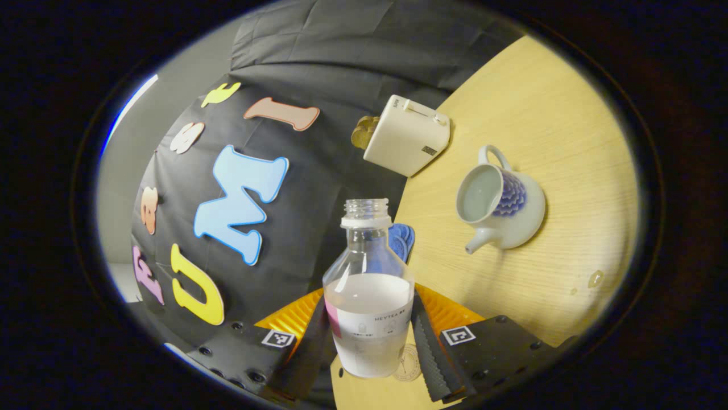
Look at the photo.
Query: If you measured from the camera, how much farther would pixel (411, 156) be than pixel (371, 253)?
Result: 12.3 in.
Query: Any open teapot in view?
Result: Yes.
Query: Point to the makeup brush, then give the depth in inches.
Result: Not in this picture.
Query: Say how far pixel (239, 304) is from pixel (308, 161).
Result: 23.7 in.
